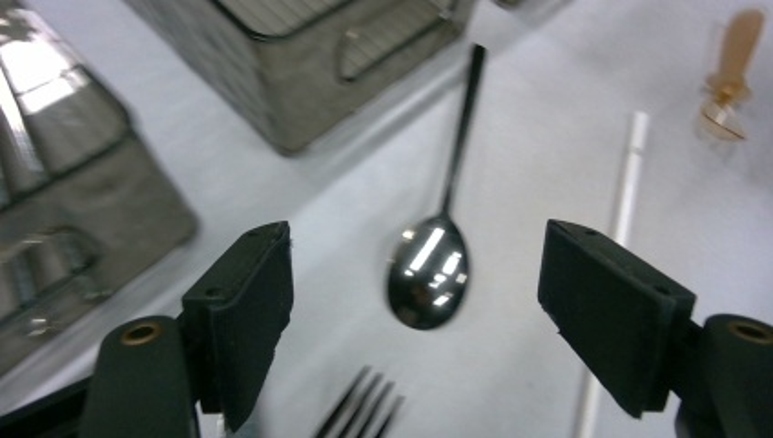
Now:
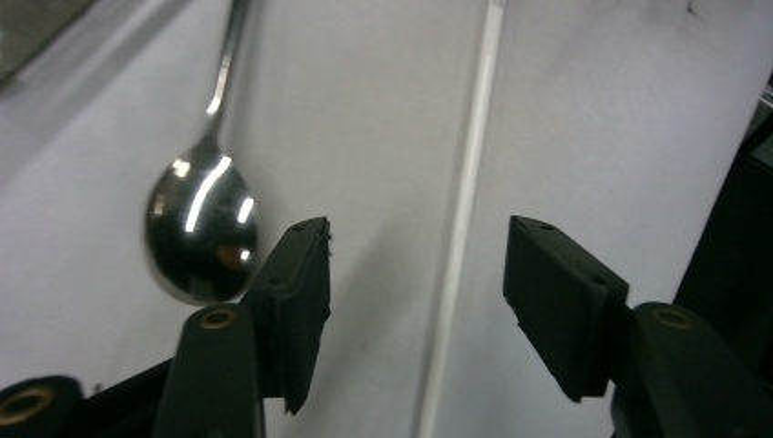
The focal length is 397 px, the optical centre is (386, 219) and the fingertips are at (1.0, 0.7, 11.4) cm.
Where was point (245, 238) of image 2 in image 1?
[446, 286]
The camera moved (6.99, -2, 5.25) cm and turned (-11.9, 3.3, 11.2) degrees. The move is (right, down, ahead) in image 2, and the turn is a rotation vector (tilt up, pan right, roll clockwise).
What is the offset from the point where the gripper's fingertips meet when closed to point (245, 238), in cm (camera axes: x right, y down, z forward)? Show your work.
In image 1: (446, 286)
Lens distortion: small
With the camera's turn undone = (446, 286) rotated by (11.9, -3.3, -11.2) degrees = (426, 193)
Parallax in x = 426 - 245 = 181 px
Pixels from centre = 426 - 386 = 40 px
Depth = (focal length * move right - pixels from centre * move ahead) / parallax = (397 * 6.99 - 40 * 5.25) / 181 = (2775.03 - 210) / 181 = 2565.03 / 181 = 14.2 cm
Right of the camera = (x - centre x) * depth / focal length = (245 - 386) * 14.2 / 397 = -5.0 cm
Down from the camera = (y - centre y) * depth / focal length = (238 - 219) * 14.2 / 397 = 0.7 cm
From the fingertips = (right, down, depth) - fingertips = (-5.0, 0.7, 14.2) - (1.0, 0.7, 11.4) = (-6.0, 0.0, 2.8) cm
Is that point where the fingertips would close? no
